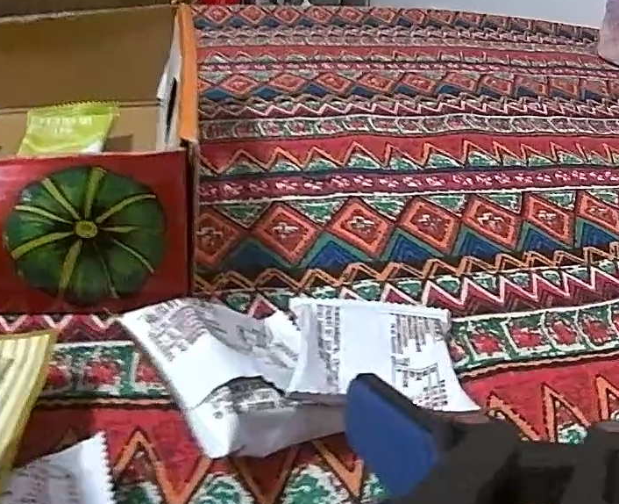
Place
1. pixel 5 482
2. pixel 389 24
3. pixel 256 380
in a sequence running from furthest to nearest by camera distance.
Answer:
pixel 389 24
pixel 256 380
pixel 5 482

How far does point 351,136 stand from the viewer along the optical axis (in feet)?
1.320

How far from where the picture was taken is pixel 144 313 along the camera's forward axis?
7.37 inches

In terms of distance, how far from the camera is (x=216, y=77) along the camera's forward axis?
485 millimetres

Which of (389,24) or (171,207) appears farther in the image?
(389,24)

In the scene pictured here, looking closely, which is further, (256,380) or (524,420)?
(524,420)

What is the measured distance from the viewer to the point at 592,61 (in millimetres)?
624

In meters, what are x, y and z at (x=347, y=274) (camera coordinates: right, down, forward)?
(0.016, 0.009, 0.278)

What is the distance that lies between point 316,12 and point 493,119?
292mm

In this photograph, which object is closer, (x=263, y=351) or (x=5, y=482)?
(x=5, y=482)

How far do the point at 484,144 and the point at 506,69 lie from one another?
19.2 centimetres

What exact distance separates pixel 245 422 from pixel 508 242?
0.614 ft

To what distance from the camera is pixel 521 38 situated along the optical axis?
2.203 ft

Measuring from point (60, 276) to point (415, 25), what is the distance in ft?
1.784

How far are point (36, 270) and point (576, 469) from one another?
0.199m

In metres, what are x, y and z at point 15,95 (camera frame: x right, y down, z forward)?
(-0.196, -0.106, 0.400)

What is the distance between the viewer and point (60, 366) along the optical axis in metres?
0.216

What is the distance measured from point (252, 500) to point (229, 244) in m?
0.137

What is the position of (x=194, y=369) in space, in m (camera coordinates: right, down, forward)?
(-0.030, 0.031, 0.171)

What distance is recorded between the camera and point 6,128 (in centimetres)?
38.7

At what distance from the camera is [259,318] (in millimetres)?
249

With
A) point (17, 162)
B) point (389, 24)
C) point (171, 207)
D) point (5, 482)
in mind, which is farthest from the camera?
point (389, 24)

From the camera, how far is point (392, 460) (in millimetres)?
113
